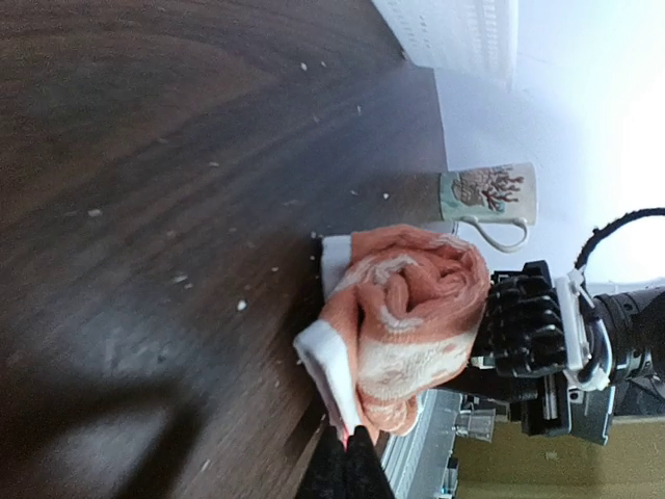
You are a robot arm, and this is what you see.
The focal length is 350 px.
Q1. Does pixel (x=356, y=157) lie farther from the camera than pixel (x=482, y=227)? Reply YES or NO.
A1. NO

Q2. depth of pixel (x=379, y=219)
In centimetres, please. No need to be exact. Reply in plain English.
A2. Looks like 24 centimeters.

Q3. How far apart, point to point, are pixel (x=356, y=157) and pixel (x=379, y=219) (centimetres)? No need to be exact. Reply in plain English.
A3. The distance is about 5 centimeters.

Q4. distance from camera to pixel (x=506, y=391) (centimetres)? No need to be exact. Reply in plain English.
A4. It's 16 centimeters away.

Q5. From this vantage point, how far off is pixel (x=294, y=163) (centimetres)? No need to be exact. Reply in plain English.
A5. 14 centimeters or so.

Q6. Which is farther out, pixel (x=267, y=287) or pixel (x=91, y=272)? Reply in plain English.
A6. Pixel (x=267, y=287), by depth.

